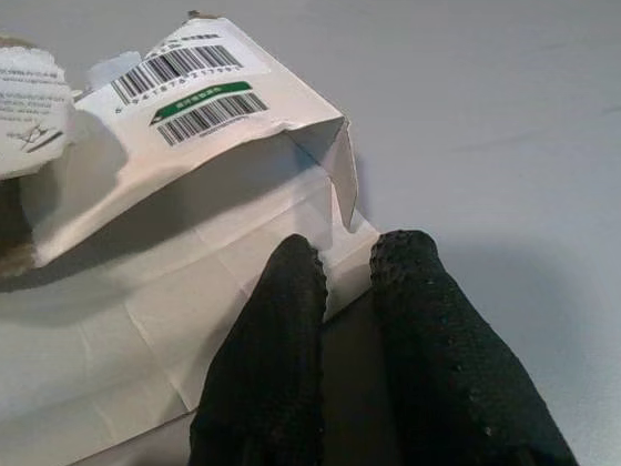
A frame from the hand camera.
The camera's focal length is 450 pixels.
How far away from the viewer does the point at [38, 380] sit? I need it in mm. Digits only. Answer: 89
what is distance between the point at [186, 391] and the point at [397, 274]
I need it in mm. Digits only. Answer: 48
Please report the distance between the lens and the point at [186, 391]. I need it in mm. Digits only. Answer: 90
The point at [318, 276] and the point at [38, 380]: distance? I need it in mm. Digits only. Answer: 60
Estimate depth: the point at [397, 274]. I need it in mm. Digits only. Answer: 81
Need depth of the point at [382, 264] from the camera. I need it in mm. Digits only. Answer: 88
